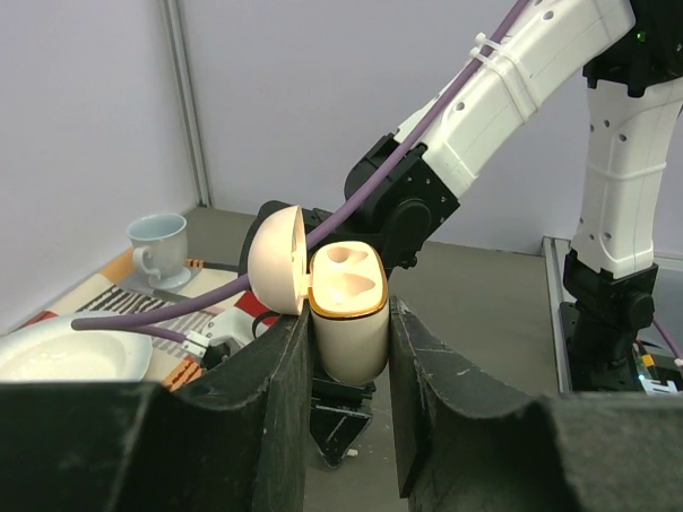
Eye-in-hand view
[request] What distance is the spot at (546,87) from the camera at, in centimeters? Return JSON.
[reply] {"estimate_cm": 31.6}
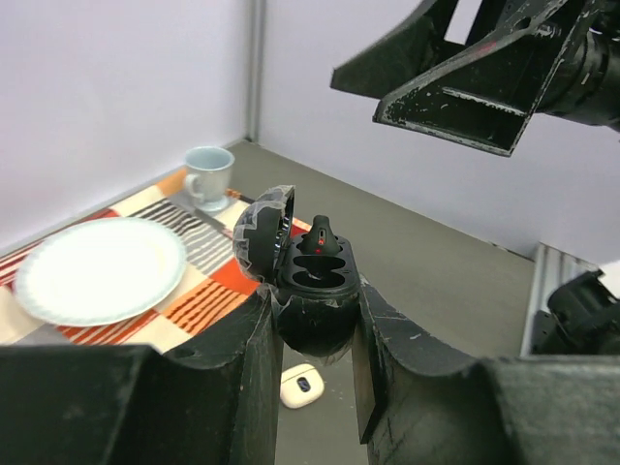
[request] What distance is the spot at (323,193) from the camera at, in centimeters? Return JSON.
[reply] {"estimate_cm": 80.5}
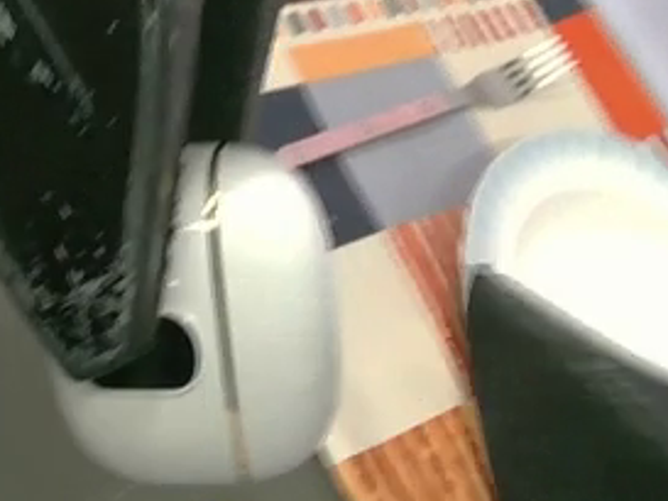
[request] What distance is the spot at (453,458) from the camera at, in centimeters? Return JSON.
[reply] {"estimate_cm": 45.3}
